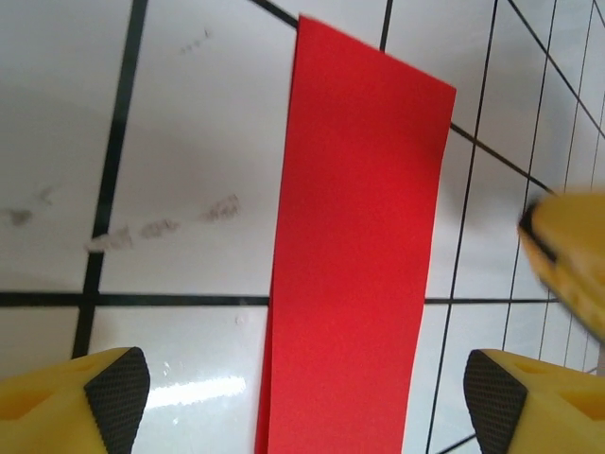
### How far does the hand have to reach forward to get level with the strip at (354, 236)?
That'd be 7.8 cm.

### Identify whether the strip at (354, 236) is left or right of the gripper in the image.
Right.

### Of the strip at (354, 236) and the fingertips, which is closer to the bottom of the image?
The fingertips are closer to the bottom edge than the strip at (354, 236).

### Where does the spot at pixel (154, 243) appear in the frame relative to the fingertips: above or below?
In the frame, the spot at pixel (154, 243) is above the fingertips.

